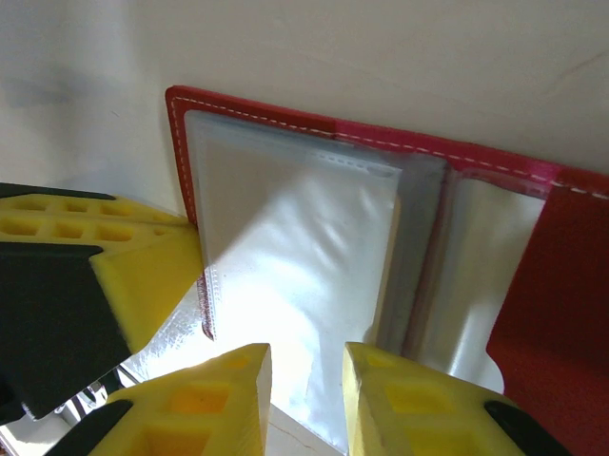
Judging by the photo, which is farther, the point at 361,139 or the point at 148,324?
the point at 148,324

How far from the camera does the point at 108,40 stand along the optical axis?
12.4 centimetres

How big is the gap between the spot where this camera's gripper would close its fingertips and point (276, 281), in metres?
0.025

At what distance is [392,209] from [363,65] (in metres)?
0.030

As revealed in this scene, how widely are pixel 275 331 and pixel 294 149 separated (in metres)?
0.060

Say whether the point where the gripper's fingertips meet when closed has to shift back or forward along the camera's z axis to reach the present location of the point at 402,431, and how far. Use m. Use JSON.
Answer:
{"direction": "back", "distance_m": 0.038}

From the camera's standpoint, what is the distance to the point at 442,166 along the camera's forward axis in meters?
0.072

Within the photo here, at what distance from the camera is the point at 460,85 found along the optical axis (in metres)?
0.067

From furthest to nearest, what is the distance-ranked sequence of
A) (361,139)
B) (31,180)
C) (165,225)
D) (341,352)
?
(31,180)
(165,225)
(341,352)
(361,139)

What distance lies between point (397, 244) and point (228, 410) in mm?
45

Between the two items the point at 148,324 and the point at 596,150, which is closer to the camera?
the point at 596,150

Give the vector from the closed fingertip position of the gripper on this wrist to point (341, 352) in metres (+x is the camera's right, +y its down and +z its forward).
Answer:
(0.009, 0.000, 0.007)

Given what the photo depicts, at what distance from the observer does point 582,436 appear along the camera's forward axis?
7.5cm

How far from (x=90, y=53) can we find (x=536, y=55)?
14.0cm

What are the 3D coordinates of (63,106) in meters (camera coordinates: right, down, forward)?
(-0.105, -0.053, 0.162)

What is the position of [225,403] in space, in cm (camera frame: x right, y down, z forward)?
(-1.4, 3.1, 6.5)

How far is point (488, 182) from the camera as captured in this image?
0.226 feet

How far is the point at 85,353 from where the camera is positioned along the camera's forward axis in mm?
107

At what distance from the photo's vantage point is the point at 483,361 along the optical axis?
0.269 feet

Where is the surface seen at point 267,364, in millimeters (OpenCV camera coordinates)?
(-8, 32, 86)

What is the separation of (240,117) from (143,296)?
0.059 meters

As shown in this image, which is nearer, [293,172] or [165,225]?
[293,172]

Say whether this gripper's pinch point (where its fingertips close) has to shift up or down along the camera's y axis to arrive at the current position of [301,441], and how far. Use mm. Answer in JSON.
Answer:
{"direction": "down", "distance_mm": 58}

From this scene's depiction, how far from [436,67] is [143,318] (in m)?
0.101

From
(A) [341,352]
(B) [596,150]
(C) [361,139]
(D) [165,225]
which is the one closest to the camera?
(B) [596,150]

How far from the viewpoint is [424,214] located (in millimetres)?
76

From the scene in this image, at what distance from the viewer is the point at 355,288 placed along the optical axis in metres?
0.090
